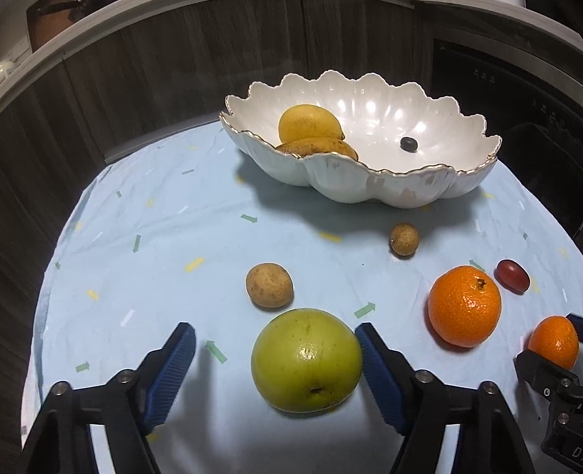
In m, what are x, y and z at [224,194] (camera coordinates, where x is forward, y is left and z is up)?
(0.227, 0.061, 0.040)

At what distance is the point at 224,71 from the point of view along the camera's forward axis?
50.2 cm

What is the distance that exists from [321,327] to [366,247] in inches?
3.75

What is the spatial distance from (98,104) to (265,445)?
717mm

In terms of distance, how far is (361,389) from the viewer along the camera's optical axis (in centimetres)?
10.8

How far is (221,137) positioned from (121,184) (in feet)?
0.48

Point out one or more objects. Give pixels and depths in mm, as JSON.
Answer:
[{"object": "yellow lemon", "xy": [310, 123], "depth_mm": 212}, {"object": "green apple", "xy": [306, 361], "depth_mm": 83}, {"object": "dark grape", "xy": [409, 144], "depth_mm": 254}, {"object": "light blue cloth", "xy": [162, 243], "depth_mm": 185}, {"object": "white scalloped bowl", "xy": [379, 181], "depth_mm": 143}]

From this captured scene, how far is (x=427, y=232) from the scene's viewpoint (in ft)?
0.59

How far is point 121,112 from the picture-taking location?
471 mm

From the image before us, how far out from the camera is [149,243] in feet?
0.61

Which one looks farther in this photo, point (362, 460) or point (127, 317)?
point (127, 317)

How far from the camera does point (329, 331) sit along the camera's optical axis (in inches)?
3.61

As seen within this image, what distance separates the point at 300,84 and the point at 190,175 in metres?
0.20

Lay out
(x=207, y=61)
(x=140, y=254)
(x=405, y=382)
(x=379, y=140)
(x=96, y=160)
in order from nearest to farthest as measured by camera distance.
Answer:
(x=405, y=382), (x=140, y=254), (x=379, y=140), (x=207, y=61), (x=96, y=160)

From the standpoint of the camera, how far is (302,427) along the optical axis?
3.77 inches

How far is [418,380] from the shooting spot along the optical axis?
0.07 metres

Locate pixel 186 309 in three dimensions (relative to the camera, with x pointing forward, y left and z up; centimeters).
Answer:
(14.4, 6.6, -4.5)

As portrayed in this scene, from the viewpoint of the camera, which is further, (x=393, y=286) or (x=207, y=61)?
(x=207, y=61)
